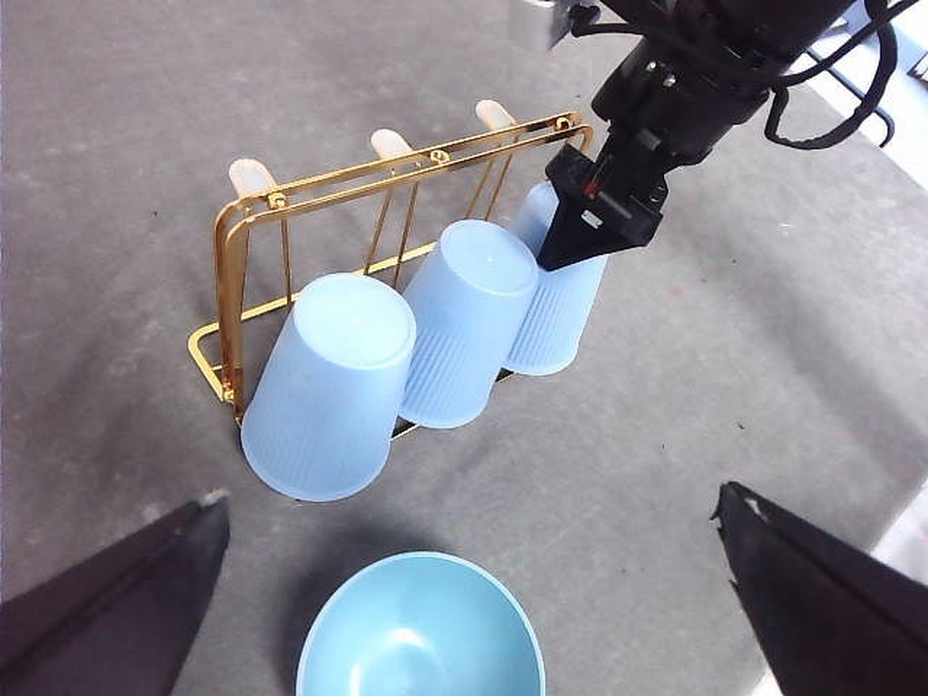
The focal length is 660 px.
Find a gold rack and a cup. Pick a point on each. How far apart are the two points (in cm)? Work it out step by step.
Gold rack: pixel (284, 202), depth ≈ 29.4 cm
Cup: pixel (321, 416), depth ≈ 30.9 cm
Offset in the image plane ≈ 9.8 cm
Depth offset = 30.9 - 29.4 = 1.5 cm
Distance = sqrt(offset in the image plane^2 + depth offset^2) = sqrt(9.8^2 + 1.5^2) = 9.9 cm
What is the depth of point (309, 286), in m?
0.303
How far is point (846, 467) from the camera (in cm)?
54.4
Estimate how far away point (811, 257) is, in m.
0.686
